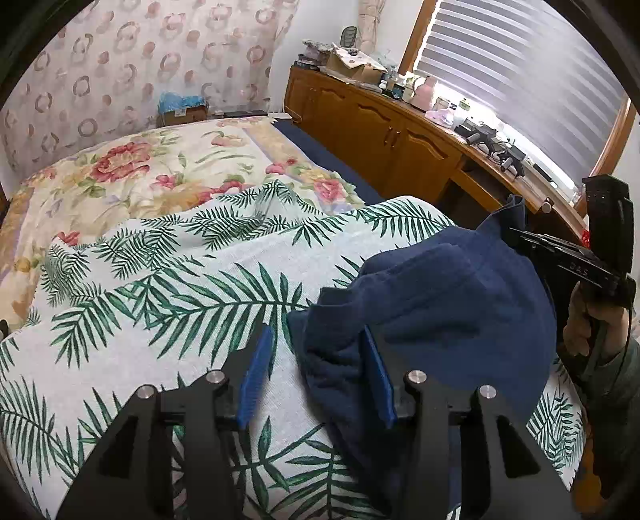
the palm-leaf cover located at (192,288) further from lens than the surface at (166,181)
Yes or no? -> no
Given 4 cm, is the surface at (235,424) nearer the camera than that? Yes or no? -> no
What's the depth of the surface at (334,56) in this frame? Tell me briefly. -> 117.7 cm.
